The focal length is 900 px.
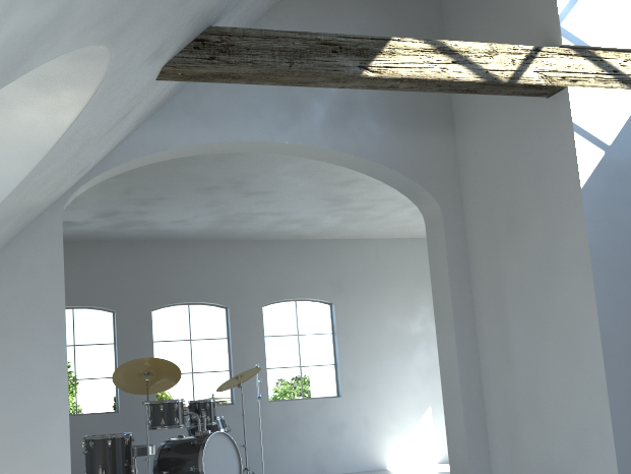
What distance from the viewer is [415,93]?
6.41 m

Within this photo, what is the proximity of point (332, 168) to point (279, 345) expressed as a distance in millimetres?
3743

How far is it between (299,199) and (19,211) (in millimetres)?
4883

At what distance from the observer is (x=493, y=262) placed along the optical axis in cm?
601

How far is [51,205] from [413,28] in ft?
9.40

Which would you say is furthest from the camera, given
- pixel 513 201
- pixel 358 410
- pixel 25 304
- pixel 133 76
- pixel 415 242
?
pixel 415 242

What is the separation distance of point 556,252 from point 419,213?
5.06 metres

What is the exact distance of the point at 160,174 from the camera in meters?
7.79

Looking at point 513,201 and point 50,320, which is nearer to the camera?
point 50,320

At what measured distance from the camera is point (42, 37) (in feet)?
7.94

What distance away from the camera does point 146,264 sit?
10.7 meters

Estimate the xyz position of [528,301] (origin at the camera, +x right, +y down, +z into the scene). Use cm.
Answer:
(131, 40, 564)

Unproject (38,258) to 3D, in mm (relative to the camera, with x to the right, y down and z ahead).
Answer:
(-1646, 129, 5263)

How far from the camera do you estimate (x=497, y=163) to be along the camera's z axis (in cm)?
596

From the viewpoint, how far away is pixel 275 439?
35.6ft

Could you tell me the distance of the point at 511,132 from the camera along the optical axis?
19.0 feet

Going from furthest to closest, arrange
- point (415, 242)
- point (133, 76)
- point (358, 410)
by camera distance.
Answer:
point (415, 242) > point (358, 410) > point (133, 76)

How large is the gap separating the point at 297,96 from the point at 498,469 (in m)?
2.81

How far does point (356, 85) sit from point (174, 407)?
14.1ft

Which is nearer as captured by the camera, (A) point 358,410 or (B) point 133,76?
(B) point 133,76

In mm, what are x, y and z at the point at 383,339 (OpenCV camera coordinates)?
(871, 1313, 11621)

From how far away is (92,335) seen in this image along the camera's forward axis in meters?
10.4

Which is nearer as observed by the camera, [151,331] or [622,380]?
[622,380]
